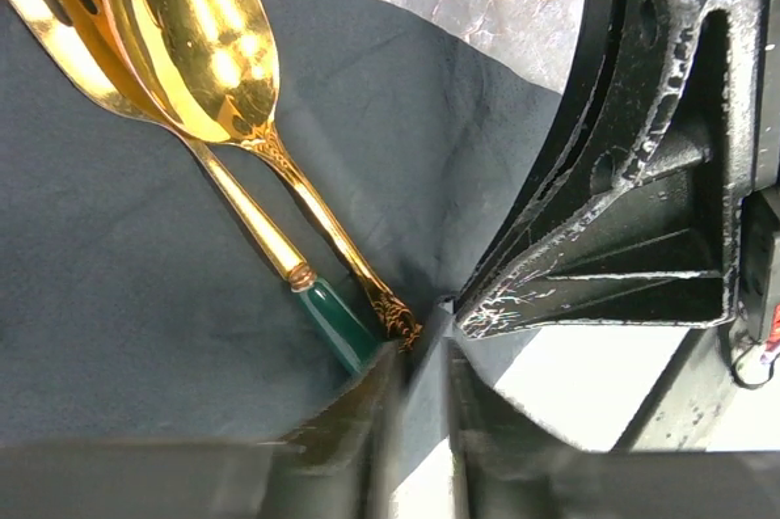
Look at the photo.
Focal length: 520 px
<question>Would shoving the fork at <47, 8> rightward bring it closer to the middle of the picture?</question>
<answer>yes</answer>
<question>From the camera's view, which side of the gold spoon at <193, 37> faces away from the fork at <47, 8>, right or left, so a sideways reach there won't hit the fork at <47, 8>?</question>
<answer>right</answer>
